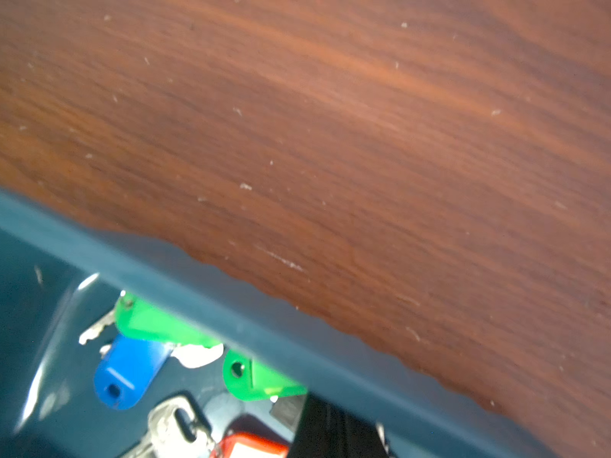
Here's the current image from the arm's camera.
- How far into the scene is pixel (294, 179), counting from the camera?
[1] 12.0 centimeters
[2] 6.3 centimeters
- 1
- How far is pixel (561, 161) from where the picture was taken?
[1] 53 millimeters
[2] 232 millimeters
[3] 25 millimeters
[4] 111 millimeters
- 4
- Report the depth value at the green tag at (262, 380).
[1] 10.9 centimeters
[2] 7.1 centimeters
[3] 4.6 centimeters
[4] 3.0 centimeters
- 1
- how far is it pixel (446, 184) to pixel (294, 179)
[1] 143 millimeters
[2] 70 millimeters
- 2
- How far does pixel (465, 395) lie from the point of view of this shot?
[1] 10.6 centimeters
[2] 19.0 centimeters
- 1
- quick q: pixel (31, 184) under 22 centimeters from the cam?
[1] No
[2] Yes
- 2
